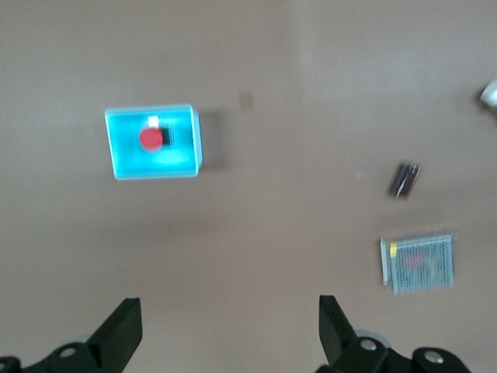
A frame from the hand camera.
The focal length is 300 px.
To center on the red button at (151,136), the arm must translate left.
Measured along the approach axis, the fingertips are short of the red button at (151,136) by 0.325 metres.
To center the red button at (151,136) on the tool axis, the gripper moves 0.149 metres to the left and 0.119 metres up.
